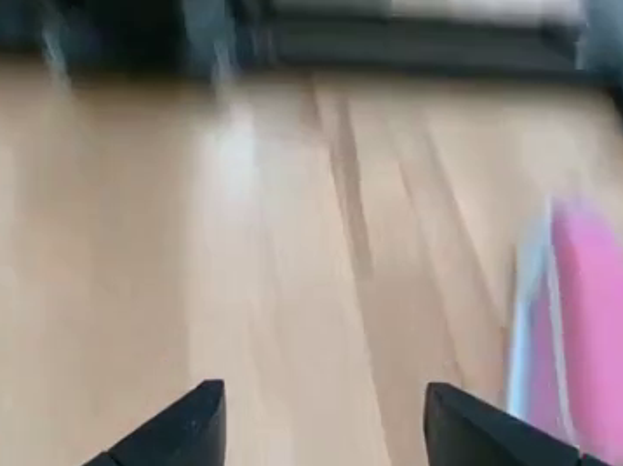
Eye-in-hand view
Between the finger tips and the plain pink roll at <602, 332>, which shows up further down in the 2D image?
The finger tips.
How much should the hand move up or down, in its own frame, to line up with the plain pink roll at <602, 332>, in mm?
38mm down.
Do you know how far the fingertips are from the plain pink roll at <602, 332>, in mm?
185mm.
